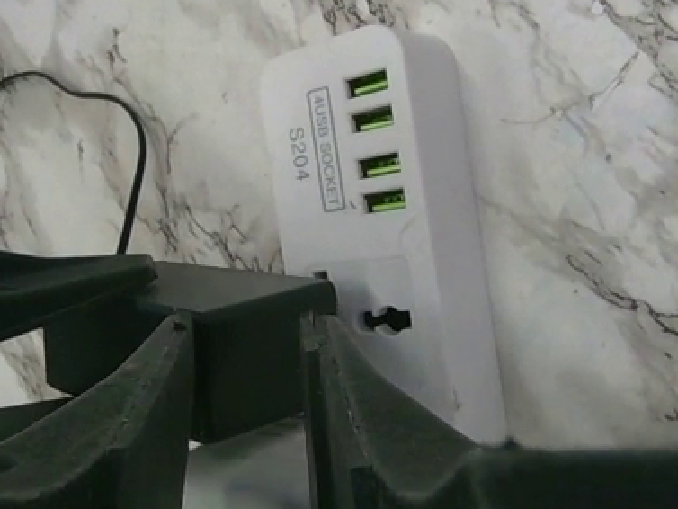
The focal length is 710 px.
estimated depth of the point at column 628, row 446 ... 19 cm
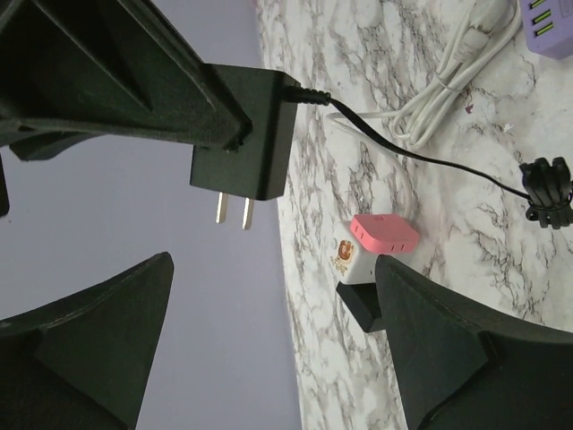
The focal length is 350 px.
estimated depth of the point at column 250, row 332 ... 74 cm
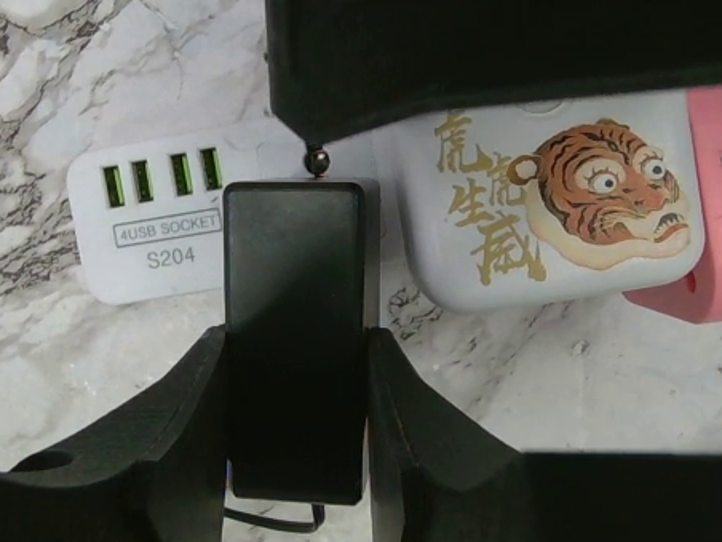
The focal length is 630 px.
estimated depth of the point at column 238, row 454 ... 14 cm
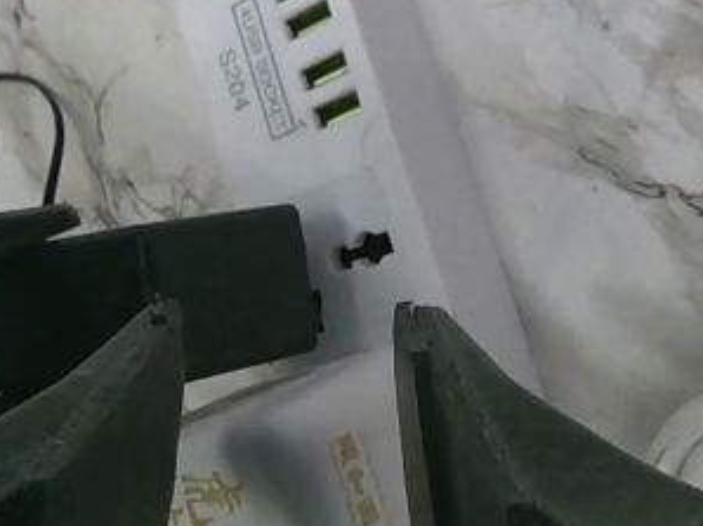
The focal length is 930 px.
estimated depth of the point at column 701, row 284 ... 20 cm
